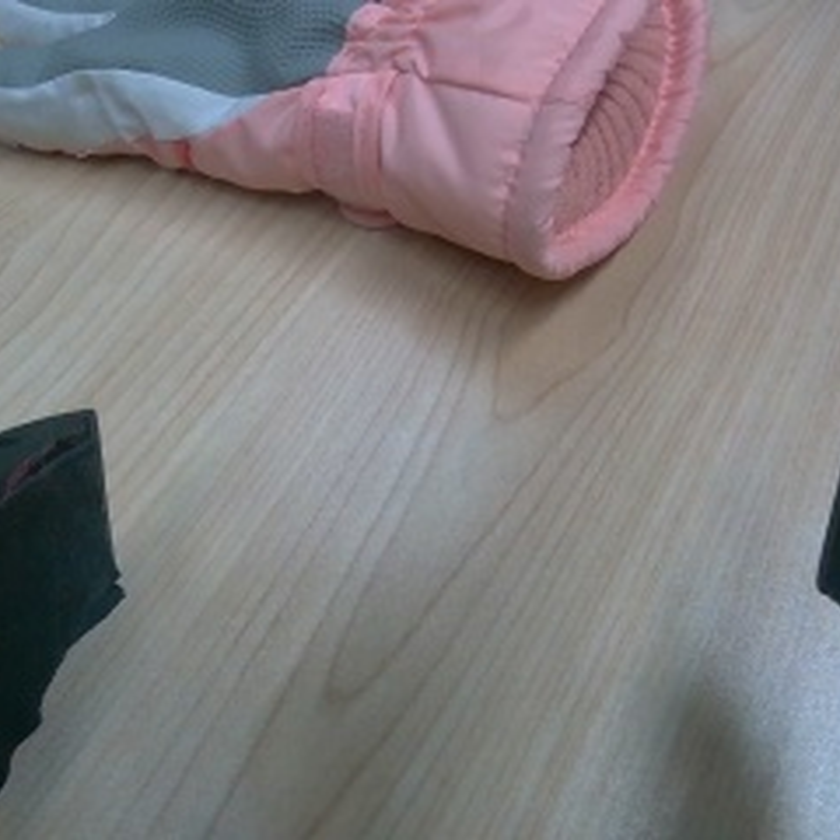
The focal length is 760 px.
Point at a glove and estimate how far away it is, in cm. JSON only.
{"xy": [481, 117], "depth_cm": 13.8}
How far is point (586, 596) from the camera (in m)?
0.123
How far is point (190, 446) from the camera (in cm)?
14.9
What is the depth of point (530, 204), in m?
0.136
